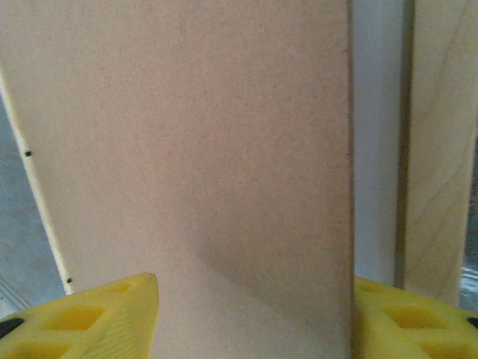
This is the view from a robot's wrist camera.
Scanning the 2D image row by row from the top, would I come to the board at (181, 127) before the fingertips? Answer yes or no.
Yes.
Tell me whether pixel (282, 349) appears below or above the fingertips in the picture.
In the picture, pixel (282, 349) is below the fingertips.
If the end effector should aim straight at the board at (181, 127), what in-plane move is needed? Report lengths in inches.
Jog 0.9 inches to the left and 1.7 inches up.
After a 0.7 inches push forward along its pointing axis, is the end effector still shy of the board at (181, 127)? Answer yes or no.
Yes
